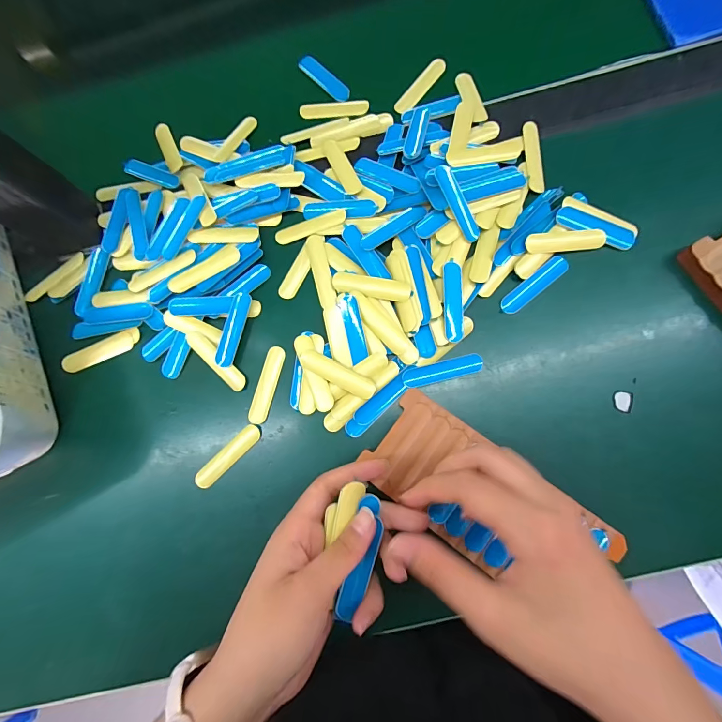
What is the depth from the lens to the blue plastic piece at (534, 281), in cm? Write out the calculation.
Edges: (502, 312), (565, 259)
Actual span parallel to the image plane ≈ 6.5 cm
Span in the image = √((565 - 502)² + (312 - 259)²) = 82 px
Focal length ≈ 370 px
Distance = focal length × actual span / span in the image = 370 × 6.5 / 82 = 29.3 cm
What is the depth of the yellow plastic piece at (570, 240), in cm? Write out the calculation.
Edges: (525, 244), (606, 236)
Actual span parallel to the image plane ≈ 6.4 cm
Span in the image = √((606 - 525)² + (244 - 236)²) = 81 px
Distance = focal length × actual span / span in the image = 370 × 6.4 / 81 = 29.2 cm
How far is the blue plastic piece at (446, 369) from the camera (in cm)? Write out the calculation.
Edges: (402, 380), (482, 362)
Actual span parallel to the image plane ≈ 6.4 cm
Span in the image = √((482 - 402)² + (380 - 362)²) = 82 px
Distance = focal length × actual span / span in the image = 370 × 6.4 / 82 = 28.9 cm
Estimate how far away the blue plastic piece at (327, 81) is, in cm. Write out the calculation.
Edges: (301, 58), (348, 100)
Actual span parallel to the image plane ≈ 5.8 cm
Span in the image = √((348 - 301)² + (100 - 58)²) = 63 px
Distance = focal length × actual span / span in the image = 370 × 5.8 / 63 = 34.1 cm
